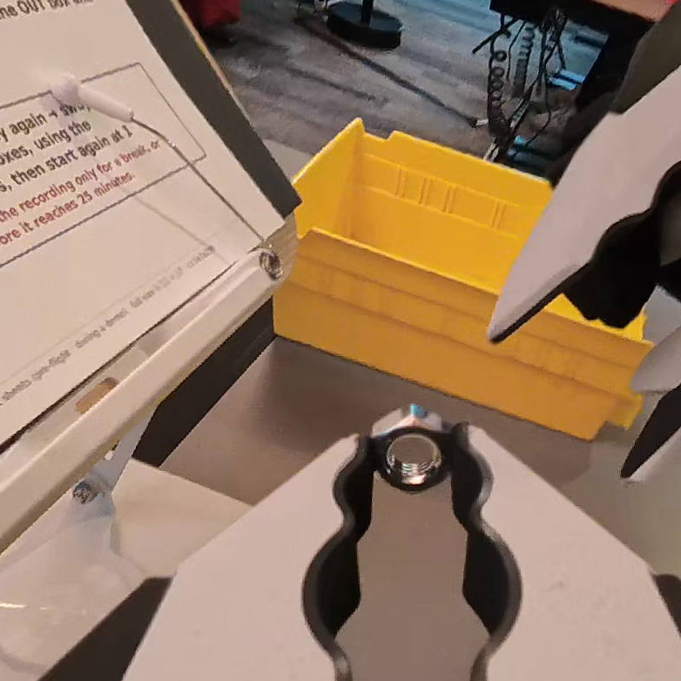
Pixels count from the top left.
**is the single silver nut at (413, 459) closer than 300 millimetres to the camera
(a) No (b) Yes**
(b) Yes

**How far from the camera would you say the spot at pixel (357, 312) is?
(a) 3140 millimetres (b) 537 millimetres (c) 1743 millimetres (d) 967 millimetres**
(b) 537 millimetres

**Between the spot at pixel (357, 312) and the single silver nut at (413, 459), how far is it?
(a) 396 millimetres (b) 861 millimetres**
(a) 396 millimetres

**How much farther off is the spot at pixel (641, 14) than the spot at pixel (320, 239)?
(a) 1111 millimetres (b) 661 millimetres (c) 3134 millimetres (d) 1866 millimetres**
(a) 1111 millimetres

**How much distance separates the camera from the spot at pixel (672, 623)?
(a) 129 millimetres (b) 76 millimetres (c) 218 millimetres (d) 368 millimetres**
(b) 76 millimetres

